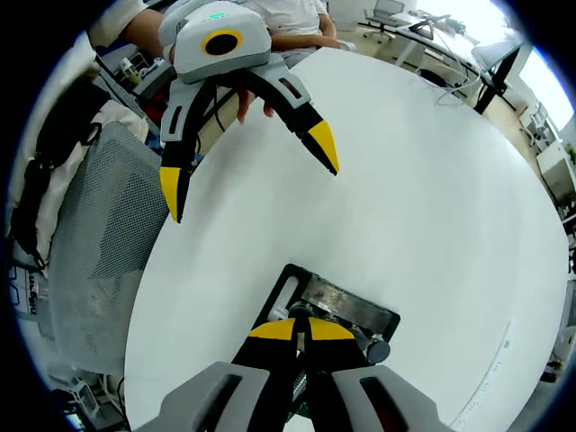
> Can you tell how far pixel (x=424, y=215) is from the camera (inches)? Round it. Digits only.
8
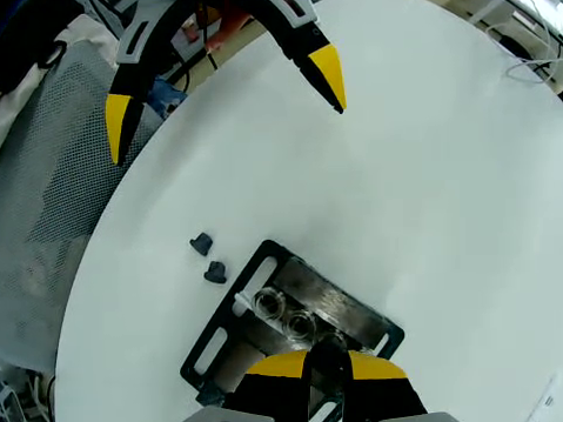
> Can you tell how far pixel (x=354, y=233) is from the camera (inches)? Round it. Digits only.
8
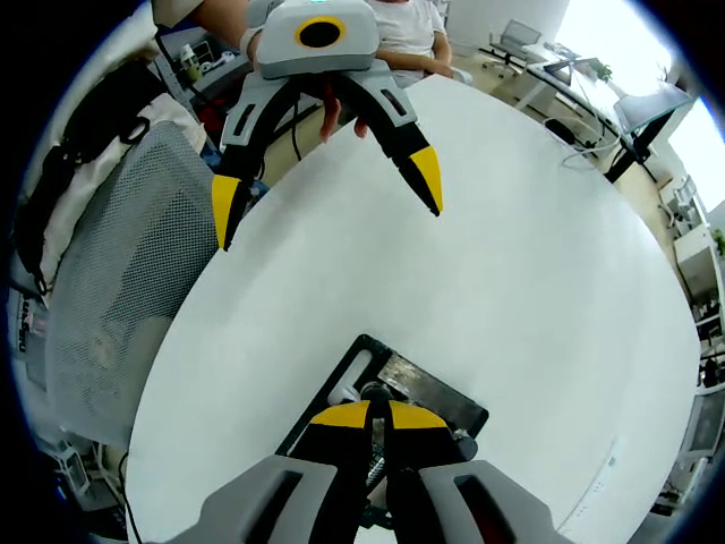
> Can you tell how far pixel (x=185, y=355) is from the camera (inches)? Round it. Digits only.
8
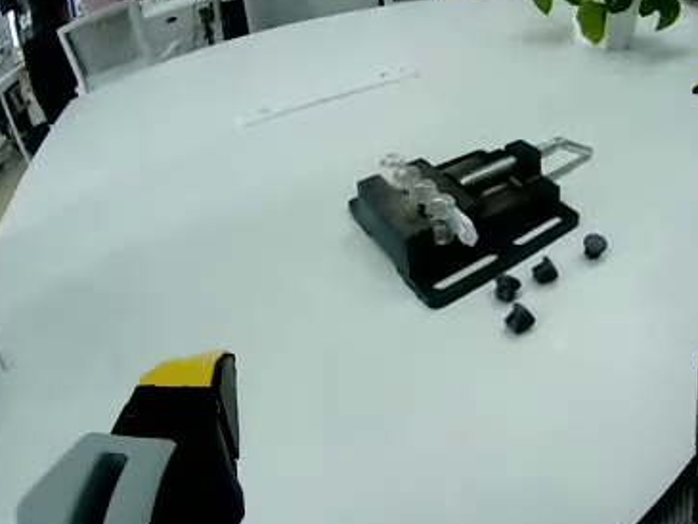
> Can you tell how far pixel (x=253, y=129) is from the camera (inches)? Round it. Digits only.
21
